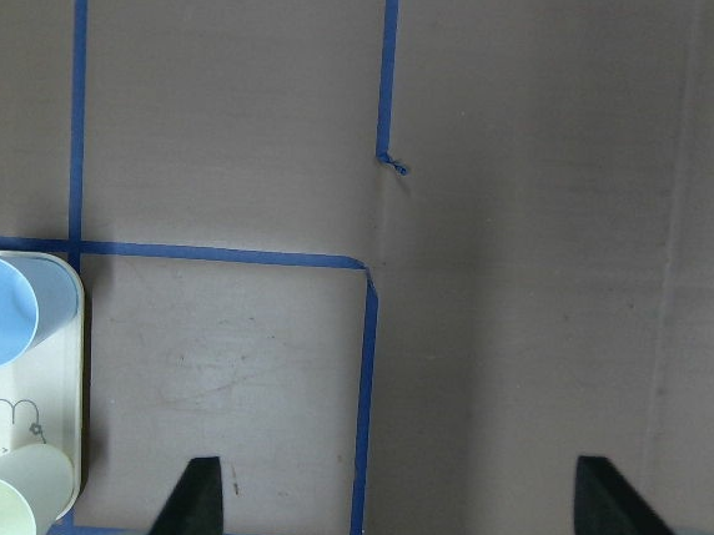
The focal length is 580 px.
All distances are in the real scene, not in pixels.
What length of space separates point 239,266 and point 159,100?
0.144 m

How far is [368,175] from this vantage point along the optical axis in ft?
1.514

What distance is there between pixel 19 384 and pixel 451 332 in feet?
1.171

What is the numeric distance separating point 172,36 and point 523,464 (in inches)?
17.63

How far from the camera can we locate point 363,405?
480mm

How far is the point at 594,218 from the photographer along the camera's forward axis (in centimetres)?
46.7

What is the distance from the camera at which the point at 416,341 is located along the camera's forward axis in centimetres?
47.5

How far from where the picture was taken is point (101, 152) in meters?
0.458

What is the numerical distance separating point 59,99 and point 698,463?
0.602 m

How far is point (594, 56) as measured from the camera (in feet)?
1.493

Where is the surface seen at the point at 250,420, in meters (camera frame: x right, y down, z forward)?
(-0.088, 0.127, 0.480)

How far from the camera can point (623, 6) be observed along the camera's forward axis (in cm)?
45.2

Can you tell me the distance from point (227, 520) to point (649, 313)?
0.390 metres

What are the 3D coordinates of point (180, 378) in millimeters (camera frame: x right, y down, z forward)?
(-145, 91, 476)

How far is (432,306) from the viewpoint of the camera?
1.550ft

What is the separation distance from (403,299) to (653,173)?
0.225 meters

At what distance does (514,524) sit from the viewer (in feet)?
1.611

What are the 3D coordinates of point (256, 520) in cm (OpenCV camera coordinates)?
(-8.4, 21.2, 48.8)
